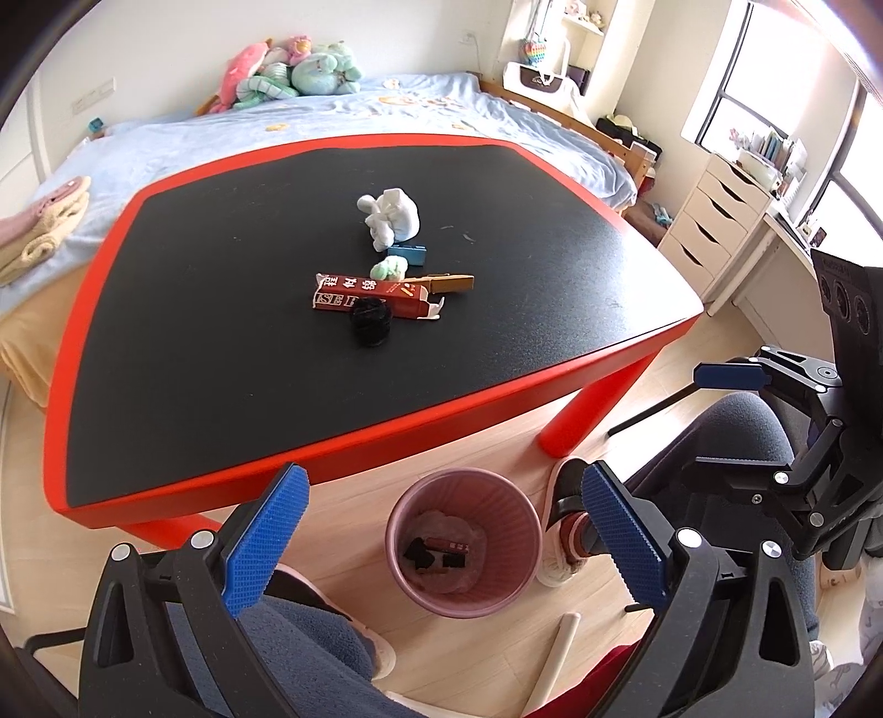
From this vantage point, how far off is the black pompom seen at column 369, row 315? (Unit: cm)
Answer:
21.1
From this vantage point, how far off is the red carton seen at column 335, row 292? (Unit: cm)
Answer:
22.3
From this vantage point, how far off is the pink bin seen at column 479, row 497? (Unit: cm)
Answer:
50.3
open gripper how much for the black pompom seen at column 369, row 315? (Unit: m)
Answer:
0.026
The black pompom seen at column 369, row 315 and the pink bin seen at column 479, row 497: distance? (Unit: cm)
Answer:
38.5
